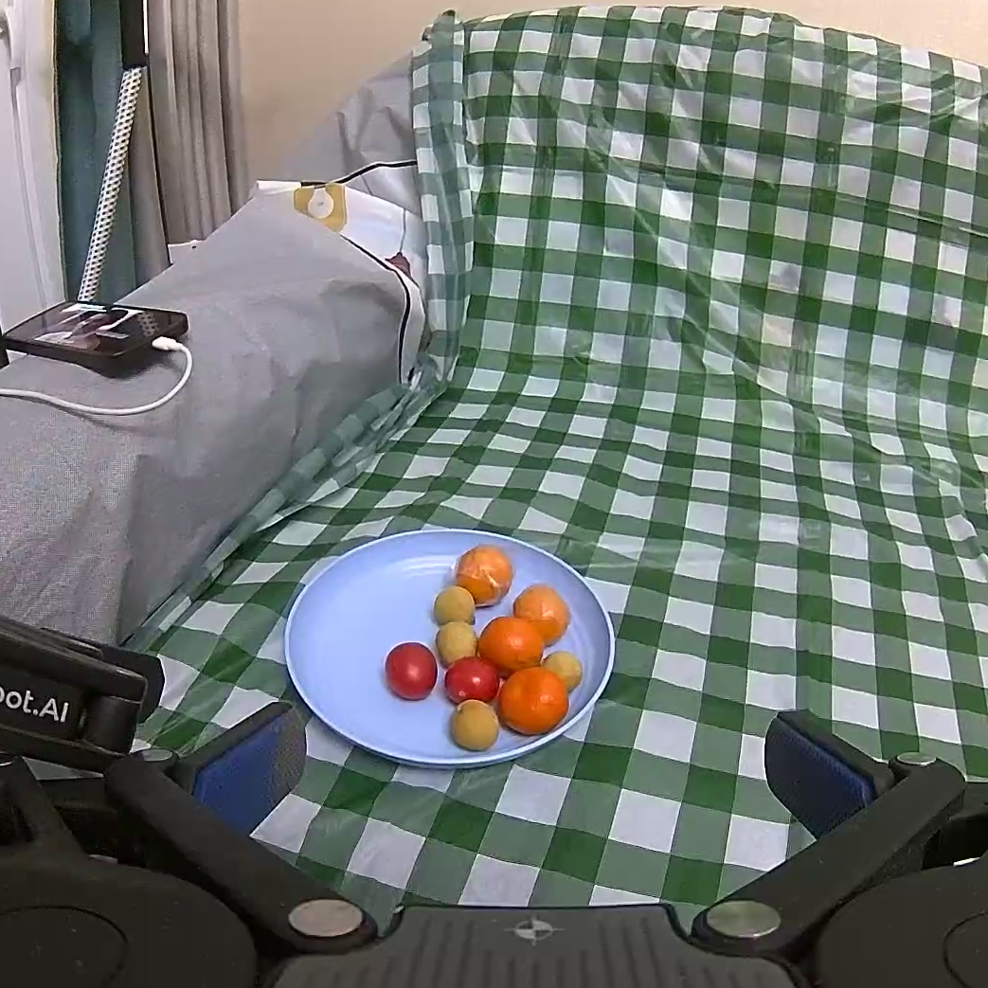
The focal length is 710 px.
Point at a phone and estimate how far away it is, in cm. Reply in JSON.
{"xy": [102, 337], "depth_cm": 40.1}
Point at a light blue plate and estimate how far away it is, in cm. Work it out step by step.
Location: (370, 601)
Edge pixels: (285, 648), (613, 648)
Apparent span = 613 - 285 = 328 px
True span ≈ 19.5 cm
Distance from the camera = focal length · true span / apparent span = 710 · 19.5 / 328 = 42.2 cm
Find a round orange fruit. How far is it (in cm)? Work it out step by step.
Location: (533, 696)
Edge pixels: (498, 700), (567, 700)
Apparent span = 567 - 498 = 69 px
True span ≈ 3.7 cm
Distance from the camera = focal length · true span / apparent span = 710 · 3.7 / 69 = 38.1 cm
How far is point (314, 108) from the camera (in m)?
0.907
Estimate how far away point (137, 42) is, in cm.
57.8
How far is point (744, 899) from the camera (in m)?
0.061
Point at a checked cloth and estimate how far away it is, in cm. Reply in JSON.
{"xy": [891, 380], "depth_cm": 66.7}
